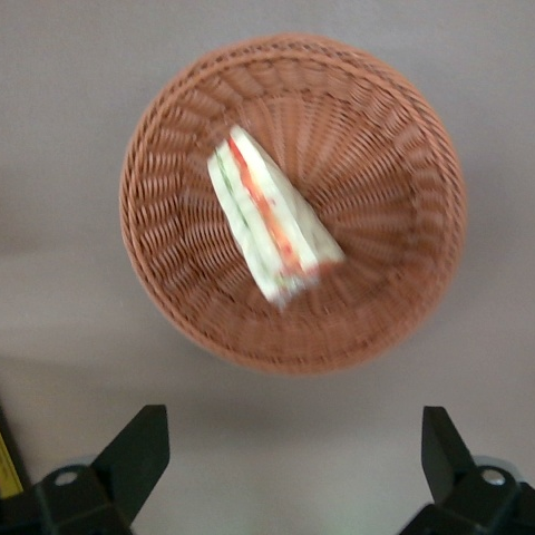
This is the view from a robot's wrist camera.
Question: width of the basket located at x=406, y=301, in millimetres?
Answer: Probably around 286 millimetres.

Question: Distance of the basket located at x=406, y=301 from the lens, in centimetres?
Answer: I'd say 40.8 centimetres.

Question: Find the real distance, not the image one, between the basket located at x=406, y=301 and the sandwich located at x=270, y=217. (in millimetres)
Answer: It comes to 160 millimetres.

